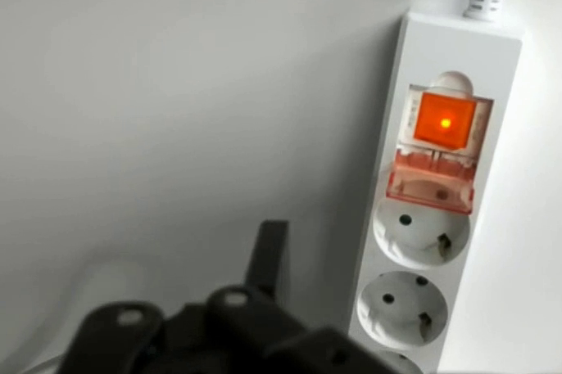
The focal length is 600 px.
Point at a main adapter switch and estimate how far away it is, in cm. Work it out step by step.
Position in the image: (448, 112)
Edge pixels: (417, 115), (471, 126)
Size in the image = sqrt((471 - 417)^2 + (126 - 115)^2) = 55 px
Real size: about 2.2 cm
Depth = focal length * real size / size in the image = 600 * 2.2 / 55 = 24.0 cm
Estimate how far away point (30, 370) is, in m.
0.370
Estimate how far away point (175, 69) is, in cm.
28.6
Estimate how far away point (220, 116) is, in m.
0.290
